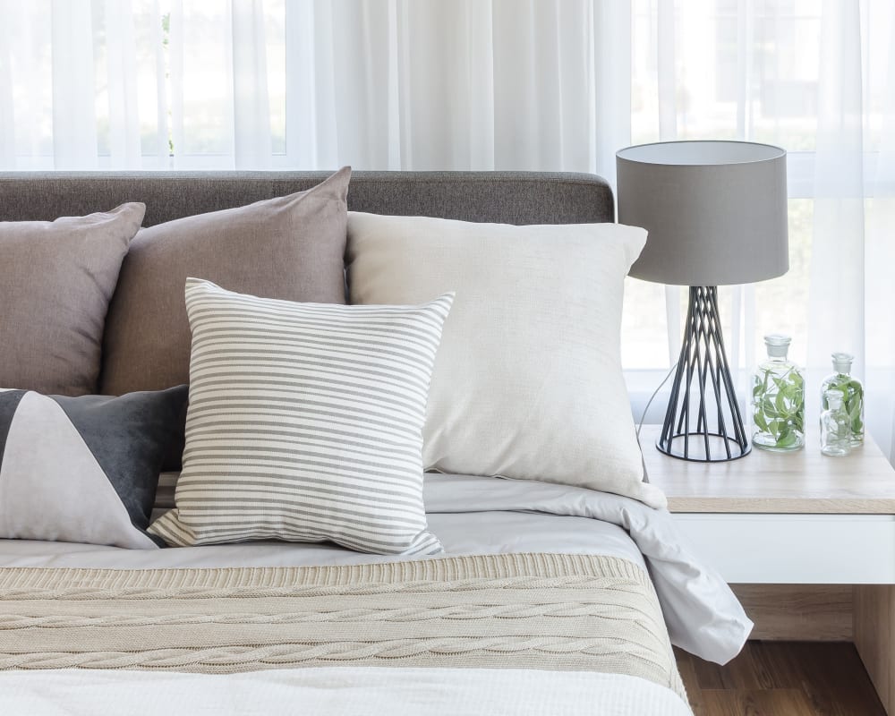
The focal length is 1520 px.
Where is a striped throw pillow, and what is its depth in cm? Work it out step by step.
Pixel: (305, 423)
Opposite edges: (155, 533), (450, 305)
Apparent span = √((450 − 155)² + (533 − 305)²) = 373 px
Physical span ≈ 55.7 cm
Distance from the camera = focal length × physical span ÷ apparent span = 1520 × 55.7 ÷ 373 = 227.0 cm
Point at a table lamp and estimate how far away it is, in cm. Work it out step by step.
Pixel: (704, 253)
Opposite edges: (704, 143), (704, 460)
Apparent span = 460 − 143 = 317 px
Physical span ≈ 55.7 cm
Distance from the camera = focal length × physical span ÷ apparent span = 1520 × 55.7 ÷ 317 = 267.1 cm
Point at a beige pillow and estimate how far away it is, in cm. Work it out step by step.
Pixel: (516, 344)
Opposite edges: (417, 217), (651, 505)
Apparent span = √((651 − 417)² + (505 − 217)²) = 371 px
Physical span ≈ 60.4 cm
Distance from the camera = focal length × physical span ÷ apparent span = 1520 × 60.4 ÷ 371 = 247.5 cm
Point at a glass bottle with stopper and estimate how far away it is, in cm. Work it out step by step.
Pixel: (778, 399)
Opposite edges: (777, 334), (779, 451)
Apparent span = √((779 − 777)² + (451 − 334)²) = 117 px
Physical span ≈ 21.6 cm
Distance from the camera = focal length × physical span ÷ apparent span = 1520 × 21.6 ÷ 117 = 280.6 cm
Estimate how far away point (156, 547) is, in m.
2.309
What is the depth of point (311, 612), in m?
2.061
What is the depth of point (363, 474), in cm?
224.2
